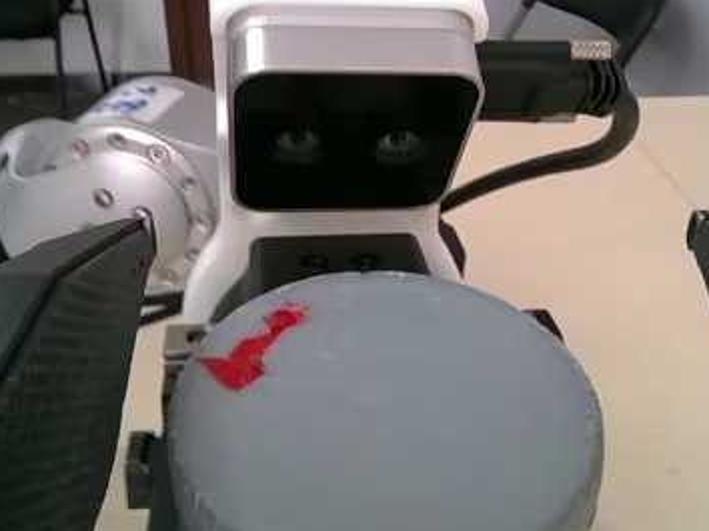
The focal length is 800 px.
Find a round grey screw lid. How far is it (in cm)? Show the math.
Location: (387, 439)
Edges: (173, 465), (601, 445)
Span in the image = sqrt((601 - 173)**2 + (465 - 445)**2) = 428 px
True span ~ 4.2 cm
Depth = focal length * true span / span in the image = 800 * 4.2 / 428 = 7.9 cm
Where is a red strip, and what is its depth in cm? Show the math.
Location: (237, 369)
Edges: (214, 378), (307, 318)
Span in the image = sqrt((307 - 214)**2 + (378 - 318)**2) = 111 px
True span ~ 1.2 cm
Depth = focal length * true span / span in the image = 800 * 1.2 / 111 = 8.6 cm
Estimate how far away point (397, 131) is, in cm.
14.0
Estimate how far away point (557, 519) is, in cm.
7.1
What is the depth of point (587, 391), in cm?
8.4
